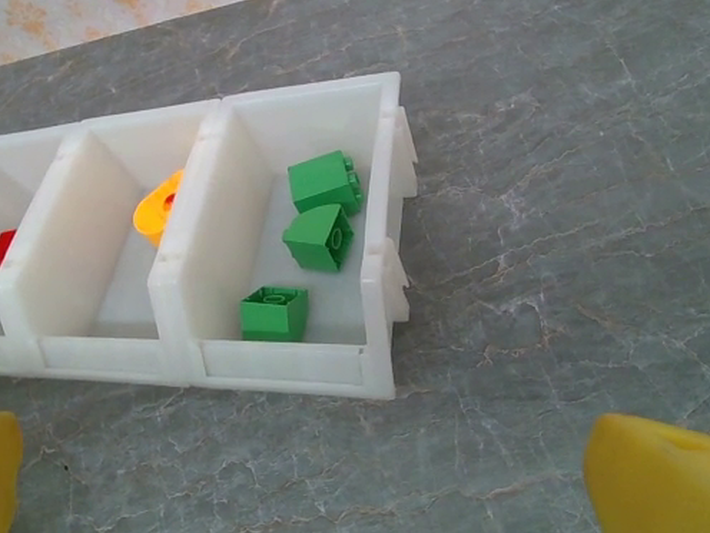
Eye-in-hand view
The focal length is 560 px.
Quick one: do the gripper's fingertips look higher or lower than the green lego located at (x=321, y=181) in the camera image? Lower.
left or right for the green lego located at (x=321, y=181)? Right.
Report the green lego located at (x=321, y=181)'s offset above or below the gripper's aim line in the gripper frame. 58 mm down.
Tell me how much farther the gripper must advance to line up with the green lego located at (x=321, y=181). 272 mm.
